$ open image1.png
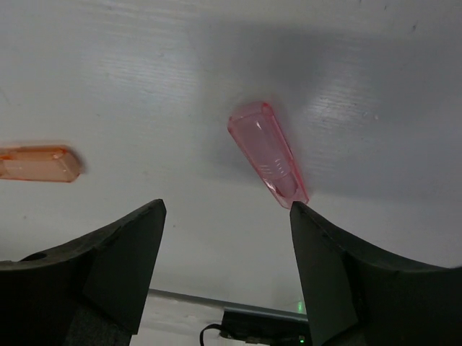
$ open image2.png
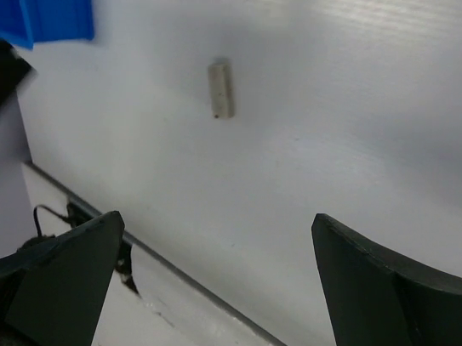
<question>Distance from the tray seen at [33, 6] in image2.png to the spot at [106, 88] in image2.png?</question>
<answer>It's about 12.7 centimeters.</answer>
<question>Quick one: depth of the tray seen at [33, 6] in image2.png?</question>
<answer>36.7 centimeters from the camera.</answer>
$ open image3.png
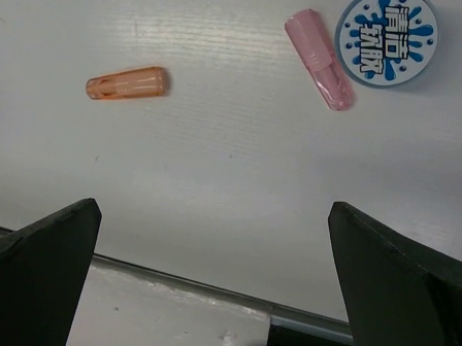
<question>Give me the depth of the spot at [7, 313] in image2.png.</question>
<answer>Estimated at 7.4 centimeters.</answer>
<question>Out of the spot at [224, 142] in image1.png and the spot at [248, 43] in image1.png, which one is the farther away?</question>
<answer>The spot at [224, 142] in image1.png is farther.</answer>
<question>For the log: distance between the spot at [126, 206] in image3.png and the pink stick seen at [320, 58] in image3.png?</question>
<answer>24.2 centimeters or so.</answer>
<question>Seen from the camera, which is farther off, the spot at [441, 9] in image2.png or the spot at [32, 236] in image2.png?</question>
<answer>I'd go with the spot at [32, 236] in image2.png.</answer>
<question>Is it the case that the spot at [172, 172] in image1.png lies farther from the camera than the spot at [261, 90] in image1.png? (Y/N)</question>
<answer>Y</answer>
